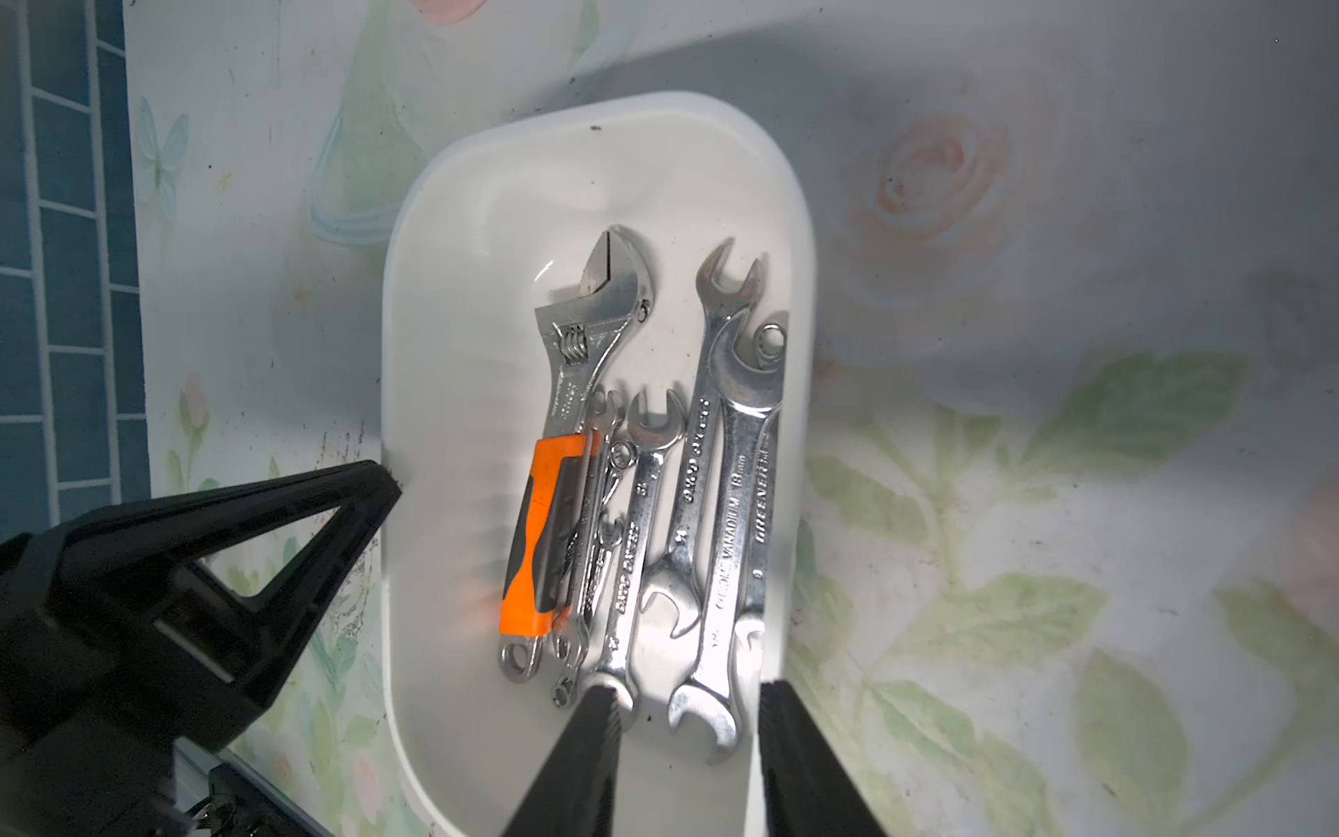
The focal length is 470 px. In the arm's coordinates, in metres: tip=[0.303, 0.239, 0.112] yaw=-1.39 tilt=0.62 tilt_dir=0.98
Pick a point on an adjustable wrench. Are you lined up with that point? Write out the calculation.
Adjustable wrench: pixel (588, 323)
Where the gripper would land if it went straight down: (792, 556)
Gap right in the image ≈ -0.091 m
Gap up in the image ≈ 0.089 m
Image right, in the arm's axes = (cos(yaw), sin(yaw)) = (cos(-1.39), sin(-1.39)) = (0.180, -0.984)
Image up, in the arm's axes = (-sin(yaw), cos(yaw)) = (0.984, 0.180)
Move = gap right × image right + gap up × image up = -0.091 × (0.180, -0.984) + 0.089 × (0.984, 0.180) = (0.071, 0.106) m
New position = tip + move = (0.303, 0.239) + (0.071, 0.106) = (0.374, 0.345) m
Length of the move = √(0.071² + 0.106²) = 0.128 m
Lined up (within 0.02 m)? 0.128 ≥ 0.02, so no
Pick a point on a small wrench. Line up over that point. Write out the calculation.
Small wrench: pixel (653, 440)
Where the gripper would land if it went straight down: (792, 556)
Gap right in the image ≈ -0.058 m
Gap up in the image ≈ 0.041 m
Image right, in the arm's axes = (cos(yaw), sin(yaw)) = (cos(-1.39), sin(-1.39)) = (0.180, -0.984)
Image up, in the arm's axes = (-sin(yaw), cos(yaw)) = (0.984, 0.180)
Move = gap right × image right + gap up × image up = -0.058 × (0.180, -0.984) + 0.041 × (0.984, 0.180) = (0.030, 0.064) m
New position = tip + move = (0.303, 0.239) + (0.030, 0.064) = (0.333, 0.303) m
Length of the move = √(0.030² + 0.064²) = 0.071 m
Lined up before moving (within 0.02 m)? 0.071 ≥ 0.02, so no
